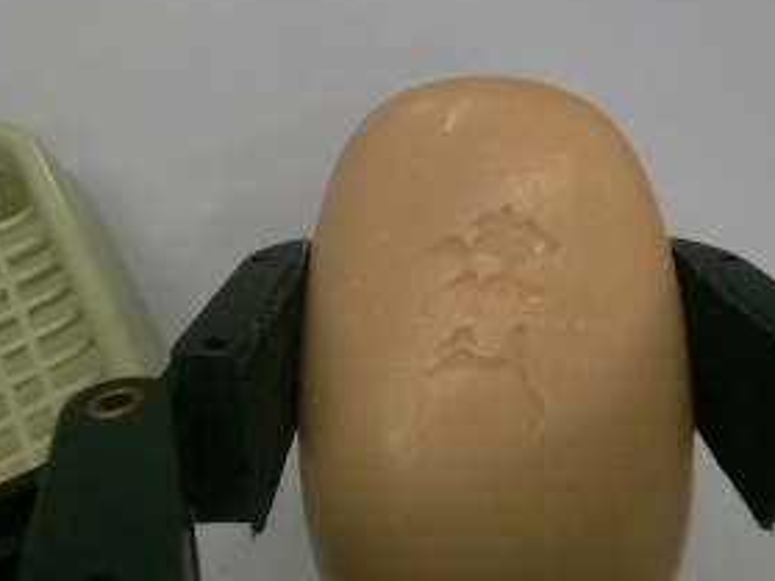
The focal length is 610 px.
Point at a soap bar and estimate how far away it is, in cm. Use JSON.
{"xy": [498, 404], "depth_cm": 7.0}
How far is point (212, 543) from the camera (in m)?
0.150
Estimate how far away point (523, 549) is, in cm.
6.7
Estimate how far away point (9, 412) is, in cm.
15.0
